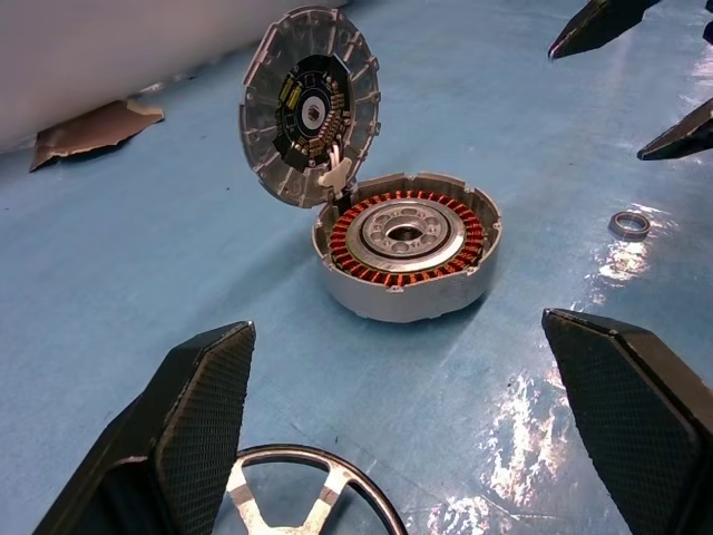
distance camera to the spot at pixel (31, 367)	22.1 cm
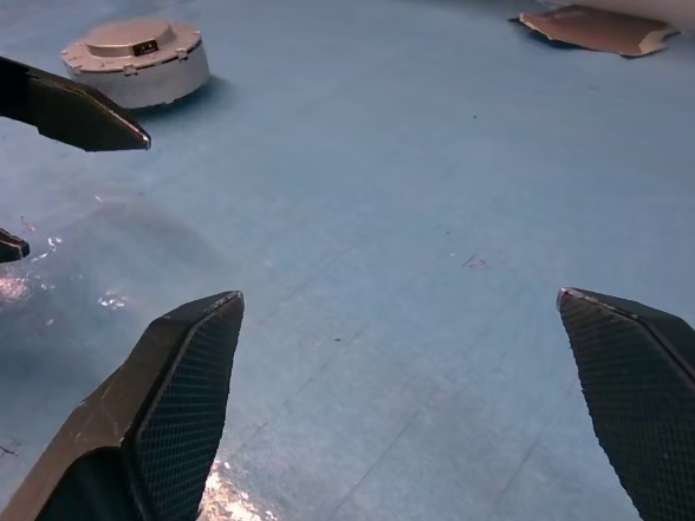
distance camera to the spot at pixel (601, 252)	22.0 cm
